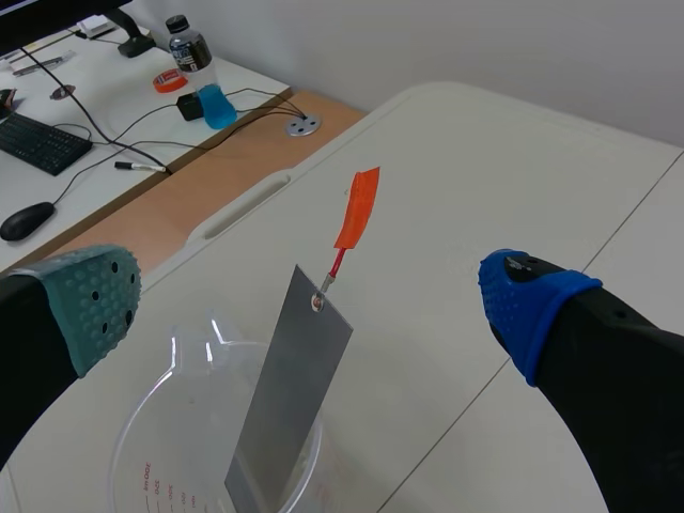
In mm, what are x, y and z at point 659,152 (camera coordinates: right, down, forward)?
(274, -89, 362)

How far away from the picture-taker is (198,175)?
2.738ft

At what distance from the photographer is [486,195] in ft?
1.197

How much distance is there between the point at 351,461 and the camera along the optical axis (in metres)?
0.252

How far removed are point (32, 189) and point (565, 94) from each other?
104.0 centimetres

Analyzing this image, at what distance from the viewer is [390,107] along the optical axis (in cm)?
46.6

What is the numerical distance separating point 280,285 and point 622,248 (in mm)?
263

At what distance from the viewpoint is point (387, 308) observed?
1.030 ft

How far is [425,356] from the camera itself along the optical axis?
285 millimetres

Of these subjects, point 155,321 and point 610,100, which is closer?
point 155,321

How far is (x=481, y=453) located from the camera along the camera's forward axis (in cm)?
24.2

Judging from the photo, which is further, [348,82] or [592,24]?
[348,82]

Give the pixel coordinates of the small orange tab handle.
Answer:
(358, 208)

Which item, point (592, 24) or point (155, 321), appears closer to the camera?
point (155, 321)

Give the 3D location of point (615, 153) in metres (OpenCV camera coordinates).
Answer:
(0.239, -0.090, 0.370)

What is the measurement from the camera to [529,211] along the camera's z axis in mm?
347

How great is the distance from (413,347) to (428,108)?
0.280 metres

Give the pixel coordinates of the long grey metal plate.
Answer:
(289, 395)

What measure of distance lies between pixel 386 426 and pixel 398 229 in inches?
6.42
